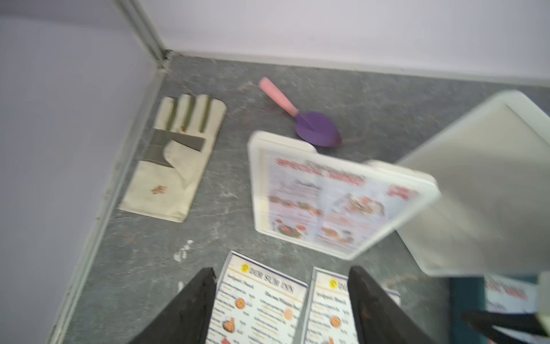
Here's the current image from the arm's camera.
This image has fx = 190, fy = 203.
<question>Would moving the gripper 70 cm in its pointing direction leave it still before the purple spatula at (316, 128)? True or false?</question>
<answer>false</answer>
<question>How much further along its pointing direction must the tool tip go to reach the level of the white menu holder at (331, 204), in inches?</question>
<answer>Looks like 4.5 in.</answer>
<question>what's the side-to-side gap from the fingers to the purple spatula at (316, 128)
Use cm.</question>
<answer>Around 8.3 cm to the right.</answer>
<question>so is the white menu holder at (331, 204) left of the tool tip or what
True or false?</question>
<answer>false</answer>
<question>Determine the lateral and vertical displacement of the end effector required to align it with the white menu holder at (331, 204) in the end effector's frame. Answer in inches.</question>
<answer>To center the white menu holder at (331, 204) on the tool axis, the gripper moves 2.4 in to the right and 1.7 in down.</answer>
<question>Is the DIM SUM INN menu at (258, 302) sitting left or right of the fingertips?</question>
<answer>It's left for the DIM SUM INN menu at (258, 302).</answer>
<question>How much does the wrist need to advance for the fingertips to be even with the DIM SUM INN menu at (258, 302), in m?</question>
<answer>That'd be 0.126 m.</answer>
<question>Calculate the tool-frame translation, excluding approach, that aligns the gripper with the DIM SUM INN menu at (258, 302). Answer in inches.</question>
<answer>To line the gripper up with the DIM SUM INN menu at (258, 302) in its own frame, it should move 1.2 in to the left and 9.2 in down.</answer>
